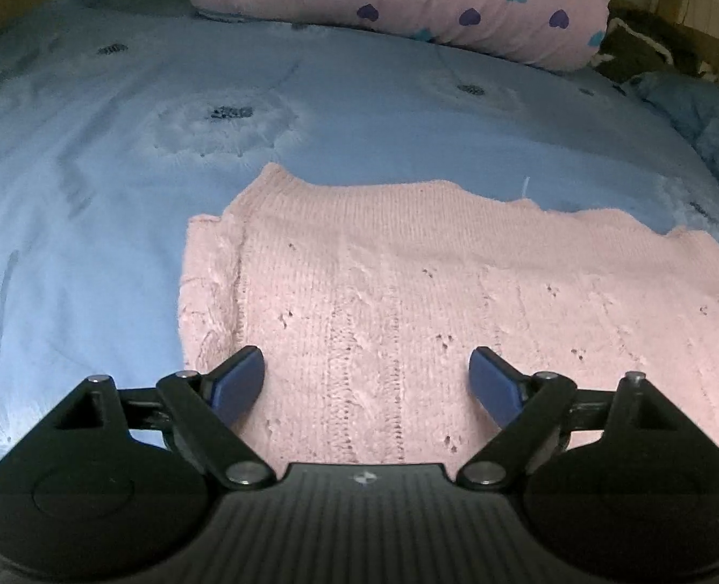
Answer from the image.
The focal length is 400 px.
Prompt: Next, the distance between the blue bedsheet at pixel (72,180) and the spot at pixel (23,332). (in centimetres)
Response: About 15.1 centimeters

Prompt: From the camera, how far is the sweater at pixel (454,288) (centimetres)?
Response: About 20.9 centimeters

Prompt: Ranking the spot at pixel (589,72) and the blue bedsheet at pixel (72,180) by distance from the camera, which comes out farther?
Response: The spot at pixel (589,72)

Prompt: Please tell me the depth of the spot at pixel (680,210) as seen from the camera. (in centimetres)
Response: About 36.7 centimeters

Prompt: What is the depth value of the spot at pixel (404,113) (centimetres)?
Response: About 39.9 centimeters

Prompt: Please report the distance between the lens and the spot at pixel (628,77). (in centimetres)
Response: About 77.3 centimeters

